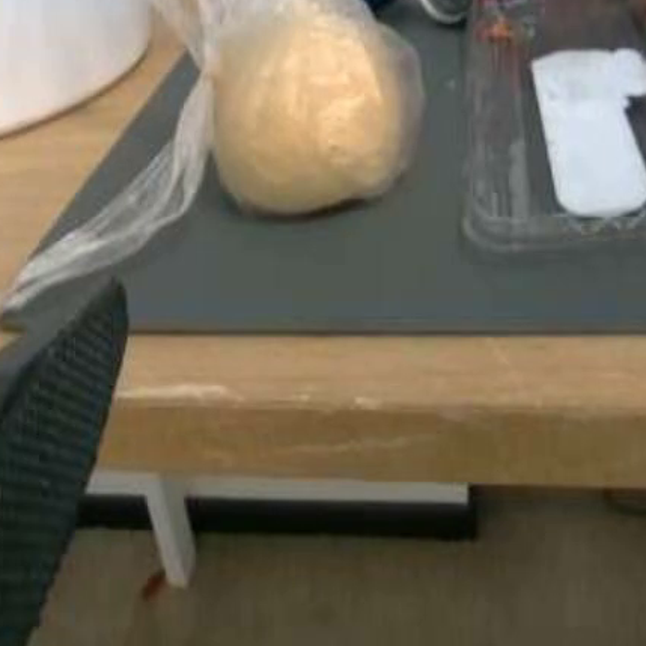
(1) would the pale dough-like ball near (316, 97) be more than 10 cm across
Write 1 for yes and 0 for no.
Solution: 0
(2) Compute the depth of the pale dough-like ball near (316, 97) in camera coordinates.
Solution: roughly 273 mm
